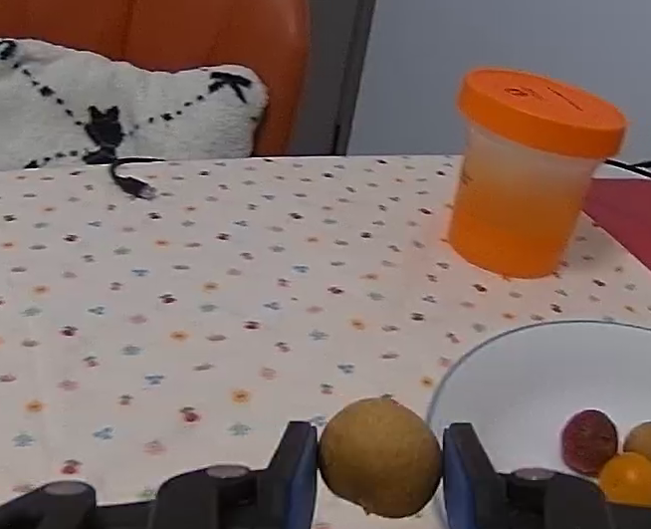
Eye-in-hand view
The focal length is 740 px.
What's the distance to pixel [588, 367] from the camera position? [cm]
~31.6 centimeters
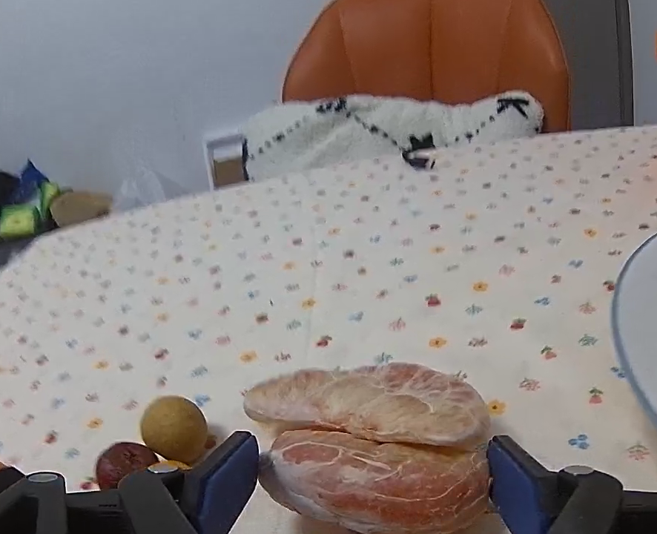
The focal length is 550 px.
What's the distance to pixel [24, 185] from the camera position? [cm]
~163.6 centimeters
